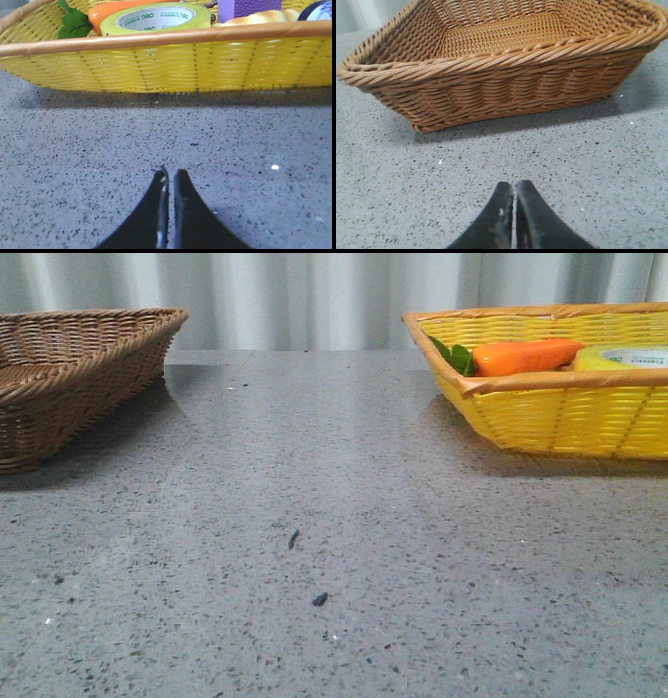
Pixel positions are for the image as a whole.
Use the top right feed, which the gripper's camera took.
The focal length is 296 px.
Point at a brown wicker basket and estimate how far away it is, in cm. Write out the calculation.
Location: (499, 78)
Edges: (339, 66), (637, 66)
Span in pixels = 637 - 339 = 298 px
True span ~ 21.6 cm
Depth = focal length * true span / span in pixels = 296 * 21.6 / 298 = 21.5 cm
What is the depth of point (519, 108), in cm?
24.3
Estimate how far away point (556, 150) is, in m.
0.209
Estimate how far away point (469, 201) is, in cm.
18.1
